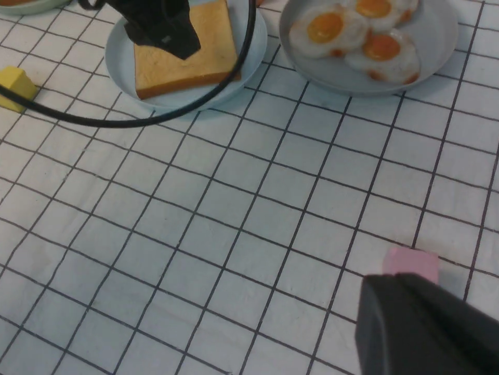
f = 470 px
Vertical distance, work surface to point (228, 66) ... 2 centimetres
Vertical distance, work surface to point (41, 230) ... 0 centimetres
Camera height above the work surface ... 41 centimetres
